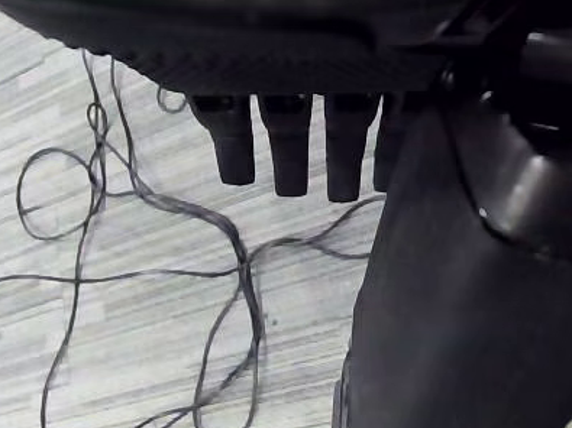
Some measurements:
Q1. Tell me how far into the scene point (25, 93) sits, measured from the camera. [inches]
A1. 39.0

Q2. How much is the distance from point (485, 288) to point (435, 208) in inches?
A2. 0.5

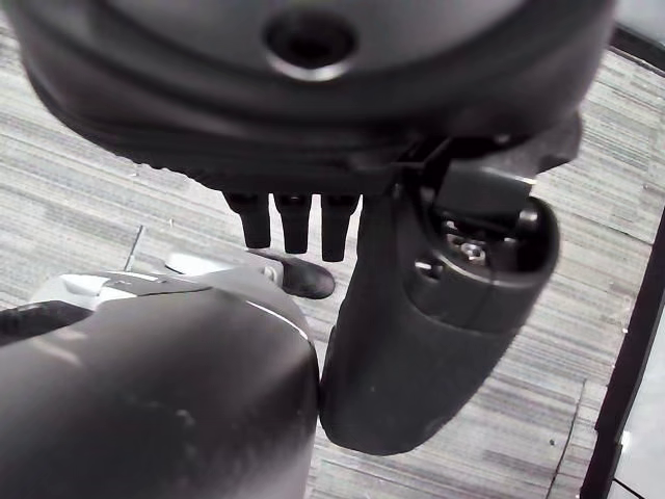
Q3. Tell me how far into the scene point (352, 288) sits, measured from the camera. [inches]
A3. 3.7

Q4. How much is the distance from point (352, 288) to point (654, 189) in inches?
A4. 39.0

